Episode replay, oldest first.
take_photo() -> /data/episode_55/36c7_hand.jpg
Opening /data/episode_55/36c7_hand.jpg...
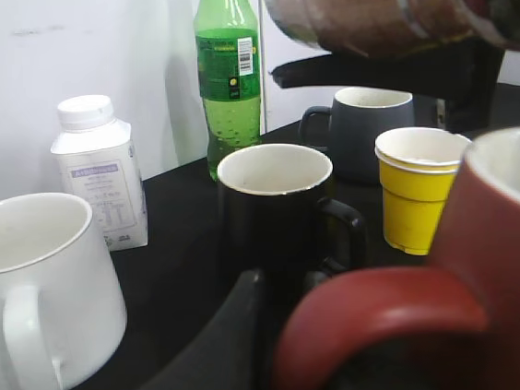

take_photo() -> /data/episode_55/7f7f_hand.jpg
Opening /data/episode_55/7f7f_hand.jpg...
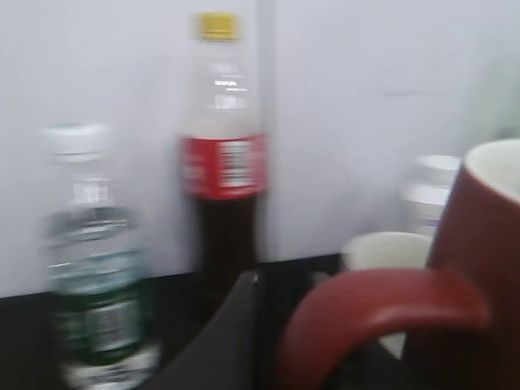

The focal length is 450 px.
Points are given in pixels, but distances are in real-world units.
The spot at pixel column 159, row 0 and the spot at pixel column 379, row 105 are twenty-two centimetres apart.
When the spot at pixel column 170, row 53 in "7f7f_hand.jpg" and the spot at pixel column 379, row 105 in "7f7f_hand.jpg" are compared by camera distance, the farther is the spot at pixel column 379, row 105 in "7f7f_hand.jpg".
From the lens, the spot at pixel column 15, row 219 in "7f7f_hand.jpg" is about thirty-nine centimetres away.
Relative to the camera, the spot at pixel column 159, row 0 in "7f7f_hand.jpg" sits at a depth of thirty-six centimetres.
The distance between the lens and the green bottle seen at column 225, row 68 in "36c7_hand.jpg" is forty-two centimetres.
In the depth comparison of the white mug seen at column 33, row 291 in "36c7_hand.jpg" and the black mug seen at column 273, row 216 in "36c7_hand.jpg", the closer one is the white mug.
